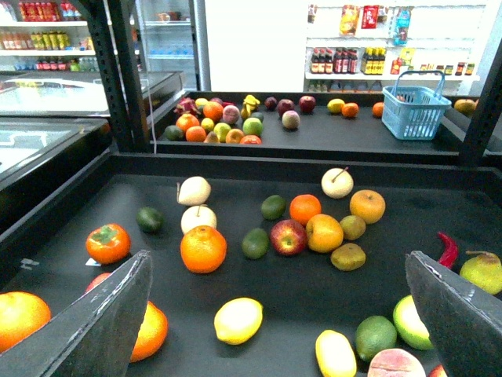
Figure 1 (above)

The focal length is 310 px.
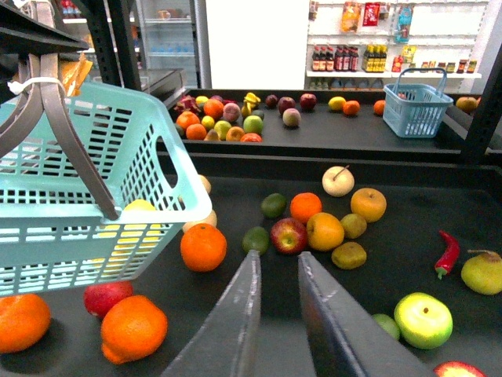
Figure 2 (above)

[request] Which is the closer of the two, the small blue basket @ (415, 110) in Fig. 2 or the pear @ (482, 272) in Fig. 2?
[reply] the pear
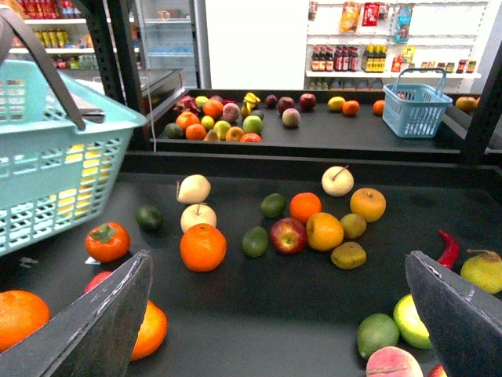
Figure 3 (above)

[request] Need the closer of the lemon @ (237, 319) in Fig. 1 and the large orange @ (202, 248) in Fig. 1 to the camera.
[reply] the lemon
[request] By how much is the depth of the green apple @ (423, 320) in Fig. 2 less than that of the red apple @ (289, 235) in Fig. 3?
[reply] 18.4 cm
